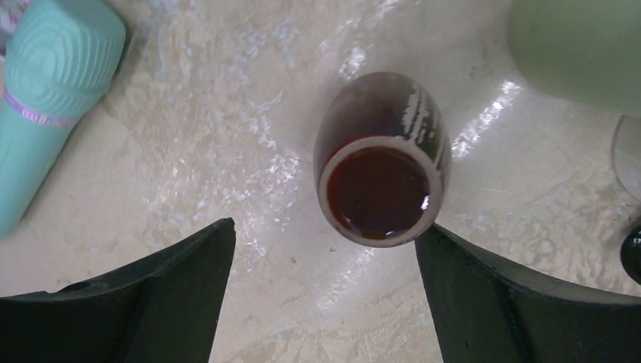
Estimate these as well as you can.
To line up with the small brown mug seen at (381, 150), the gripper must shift right.
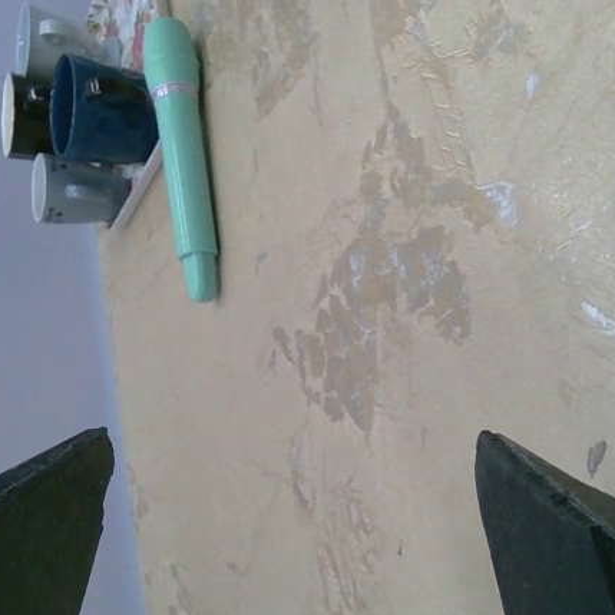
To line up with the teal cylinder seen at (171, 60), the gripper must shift left.
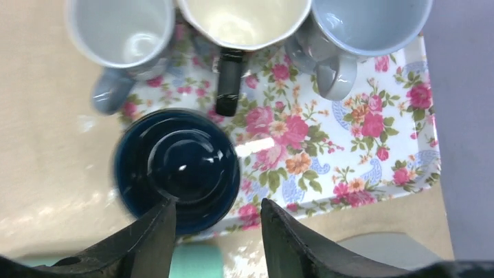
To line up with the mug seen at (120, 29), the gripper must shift left.
